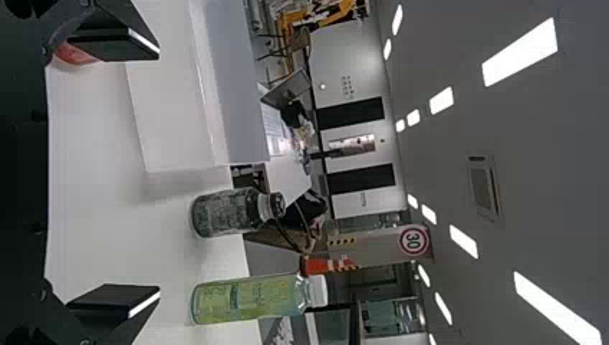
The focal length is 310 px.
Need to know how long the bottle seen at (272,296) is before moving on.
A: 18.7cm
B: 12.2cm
A: 18.7cm
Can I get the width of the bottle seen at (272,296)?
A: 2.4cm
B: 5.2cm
B: 5.2cm
